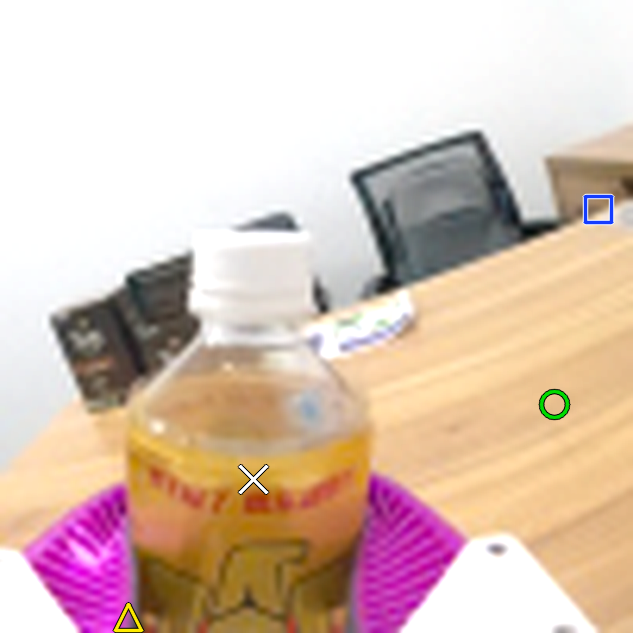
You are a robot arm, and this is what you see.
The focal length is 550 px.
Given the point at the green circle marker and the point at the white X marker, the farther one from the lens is the point at the green circle marker.
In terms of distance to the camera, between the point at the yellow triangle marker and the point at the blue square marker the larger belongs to the point at the blue square marker.
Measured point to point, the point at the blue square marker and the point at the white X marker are 1.49 m apart.
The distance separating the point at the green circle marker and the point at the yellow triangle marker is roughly 0.36 m.
